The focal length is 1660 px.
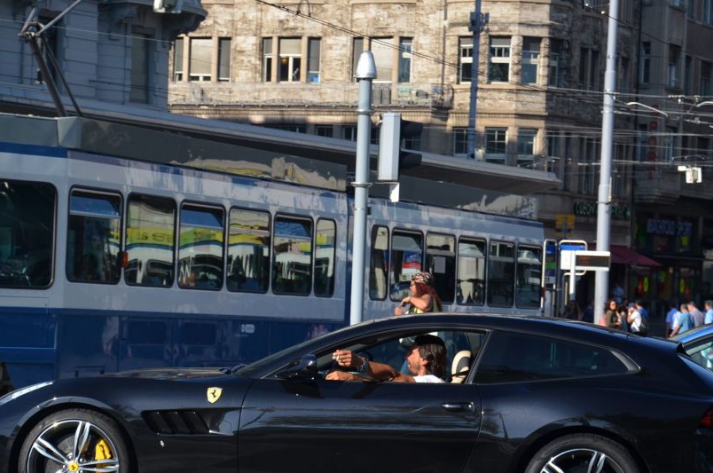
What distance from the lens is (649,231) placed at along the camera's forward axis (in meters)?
68.4

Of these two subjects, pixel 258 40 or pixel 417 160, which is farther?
pixel 258 40

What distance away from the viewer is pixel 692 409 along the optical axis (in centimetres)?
901

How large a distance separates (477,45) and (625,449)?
47272mm

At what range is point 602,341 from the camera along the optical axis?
938cm

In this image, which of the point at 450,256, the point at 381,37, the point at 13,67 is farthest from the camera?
the point at 381,37

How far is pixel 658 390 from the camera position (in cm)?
911

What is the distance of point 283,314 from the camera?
22231mm

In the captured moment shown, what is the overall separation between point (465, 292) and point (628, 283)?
40352mm

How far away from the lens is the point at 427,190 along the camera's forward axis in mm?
25989

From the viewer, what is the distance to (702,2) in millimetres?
72213

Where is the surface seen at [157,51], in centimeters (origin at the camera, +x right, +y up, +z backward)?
(-596, 552, -4953)

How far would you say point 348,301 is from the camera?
23.8 metres

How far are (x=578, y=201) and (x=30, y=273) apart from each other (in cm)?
4783

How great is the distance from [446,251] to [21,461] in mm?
17607

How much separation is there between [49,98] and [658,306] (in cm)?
4405

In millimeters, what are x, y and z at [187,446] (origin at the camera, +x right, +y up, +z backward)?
(-941, -1171, -9190)

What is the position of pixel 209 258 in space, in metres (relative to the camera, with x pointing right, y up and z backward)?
(-1.81, -0.27, -20.42)

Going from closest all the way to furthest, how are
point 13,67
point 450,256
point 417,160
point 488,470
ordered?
point 488,470, point 417,160, point 450,256, point 13,67

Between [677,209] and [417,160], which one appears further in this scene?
[677,209]

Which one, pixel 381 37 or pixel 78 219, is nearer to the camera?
pixel 78 219

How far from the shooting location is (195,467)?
9.18m

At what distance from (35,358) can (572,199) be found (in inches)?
1879
